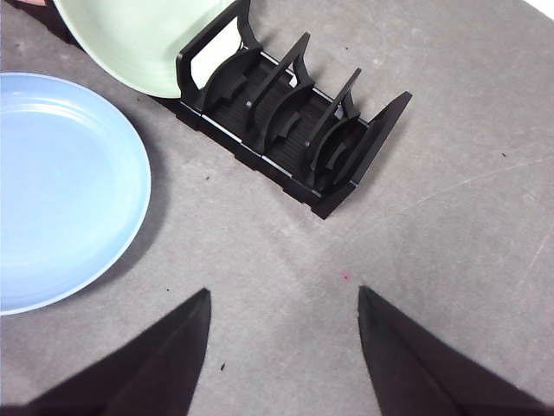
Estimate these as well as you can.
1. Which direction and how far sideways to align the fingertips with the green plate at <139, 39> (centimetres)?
12.6 centimetres left.
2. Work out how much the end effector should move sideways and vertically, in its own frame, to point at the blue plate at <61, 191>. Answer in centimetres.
The gripper should go 18.3 centimetres left and 3.3 centimetres down.
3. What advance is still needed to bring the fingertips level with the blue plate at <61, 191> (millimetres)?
That'd be 200 millimetres.
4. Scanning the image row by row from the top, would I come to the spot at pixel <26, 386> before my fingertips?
No.
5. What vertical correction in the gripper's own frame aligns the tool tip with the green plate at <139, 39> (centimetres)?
Move the gripper 8.4 centimetres up.
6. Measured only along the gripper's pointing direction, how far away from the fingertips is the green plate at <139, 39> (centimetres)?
Still 26.7 centimetres.
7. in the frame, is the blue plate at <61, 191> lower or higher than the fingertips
The blue plate at <61, 191> is higher in the frame.
